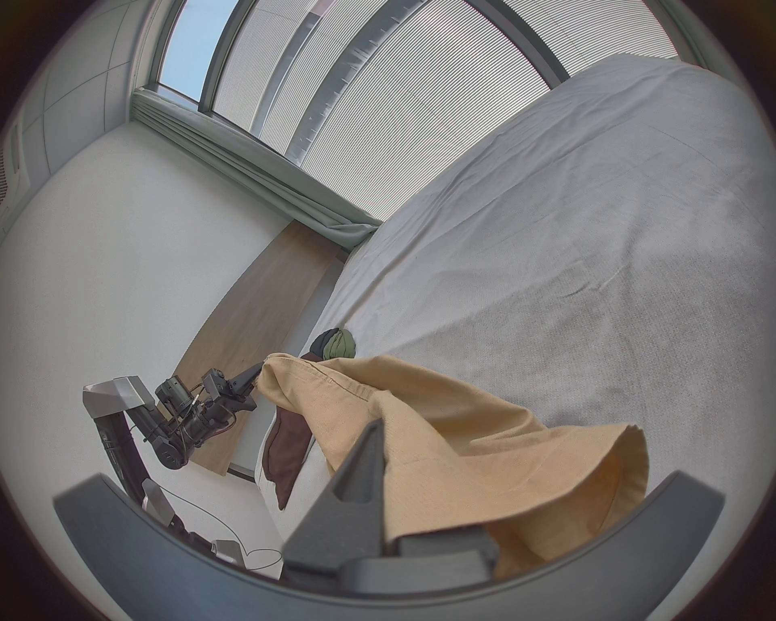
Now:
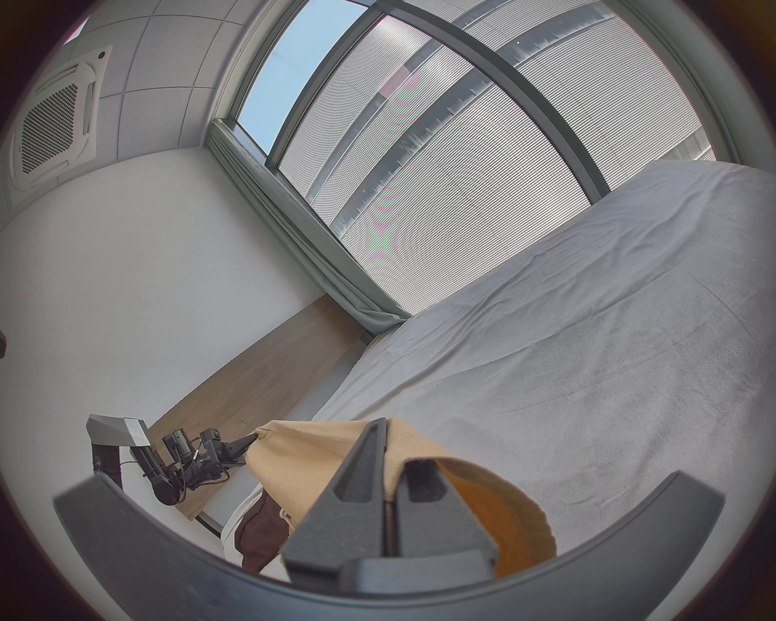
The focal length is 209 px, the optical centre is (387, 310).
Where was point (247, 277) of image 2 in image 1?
[210, 225]
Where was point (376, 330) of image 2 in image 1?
[350, 244]
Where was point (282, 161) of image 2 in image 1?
[216, 102]
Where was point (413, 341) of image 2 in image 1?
[388, 239]
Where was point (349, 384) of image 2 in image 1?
[335, 297]
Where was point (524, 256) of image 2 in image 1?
[486, 140]
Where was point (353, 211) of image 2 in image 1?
[303, 128]
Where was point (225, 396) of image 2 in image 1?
[220, 343]
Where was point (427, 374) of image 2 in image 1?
[405, 255]
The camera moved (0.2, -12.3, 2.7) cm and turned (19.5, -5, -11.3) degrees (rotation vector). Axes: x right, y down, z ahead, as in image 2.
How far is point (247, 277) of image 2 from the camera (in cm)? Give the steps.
Match in image 1: (210, 225)
Lens distortion: too large to triangulate
Depth ≈ 118.6 cm
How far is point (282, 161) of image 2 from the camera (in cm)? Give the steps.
Match in image 1: (216, 102)
Lens distortion: too large to triangulate
Depth ≈ 132.7 cm
